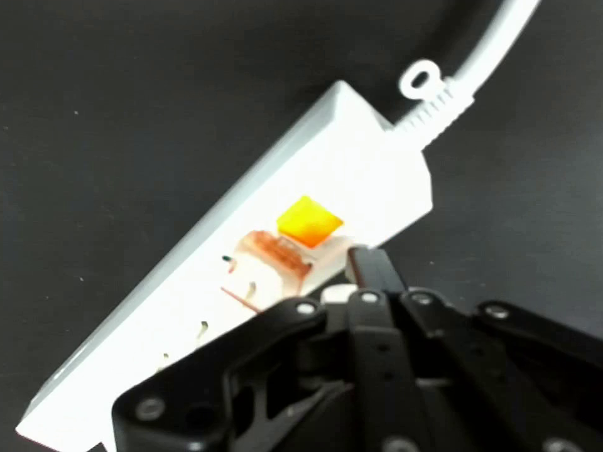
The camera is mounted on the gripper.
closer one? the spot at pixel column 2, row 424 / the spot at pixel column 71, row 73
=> spot at pixel column 71, row 73
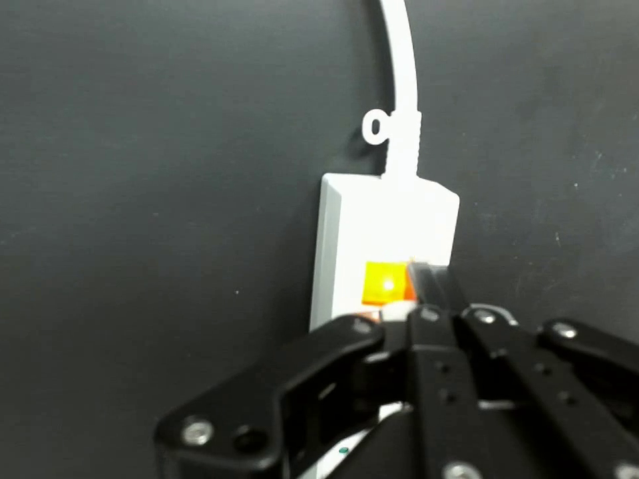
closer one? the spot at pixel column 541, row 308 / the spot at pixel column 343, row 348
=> spot at pixel column 343, row 348
